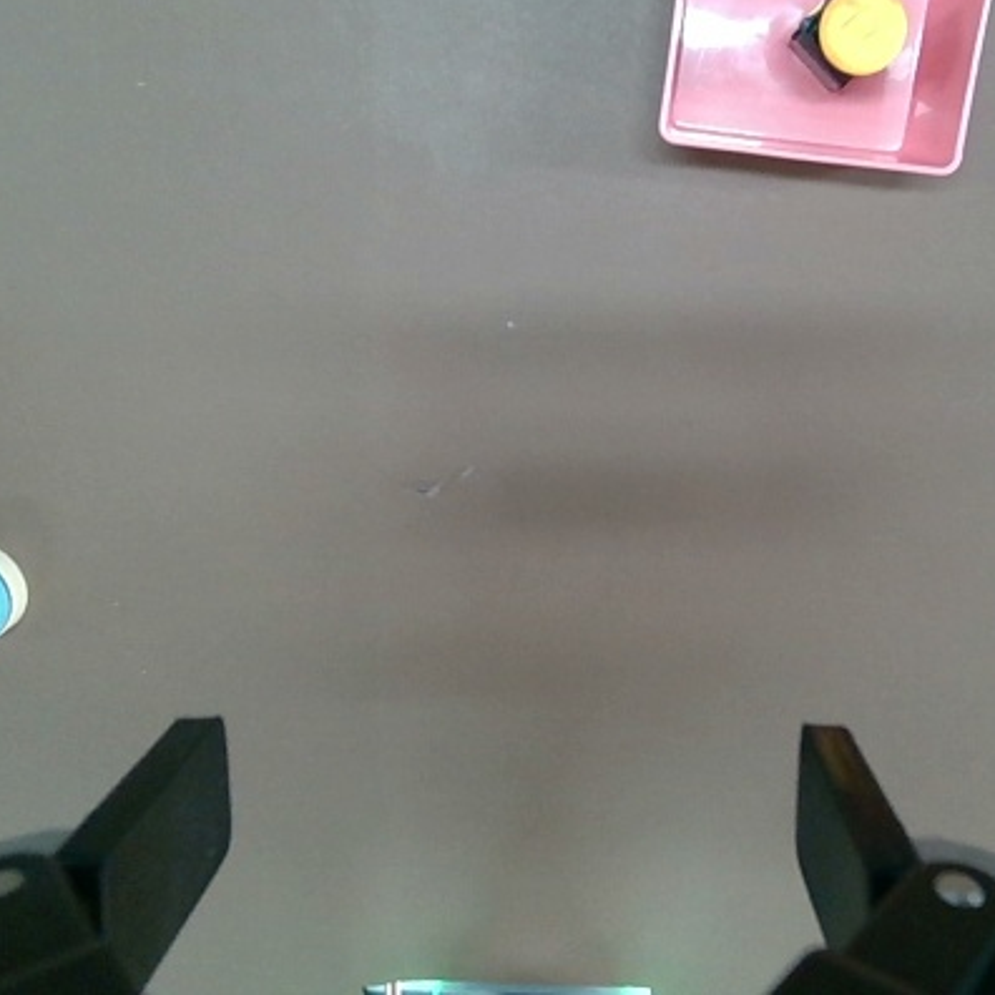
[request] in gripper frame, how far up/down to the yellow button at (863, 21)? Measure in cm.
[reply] Up: 19.5cm
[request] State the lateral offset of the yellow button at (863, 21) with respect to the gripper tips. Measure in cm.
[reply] Right: 13.7cm
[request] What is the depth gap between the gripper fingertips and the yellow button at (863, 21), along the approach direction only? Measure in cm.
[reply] Roughly 29.3cm
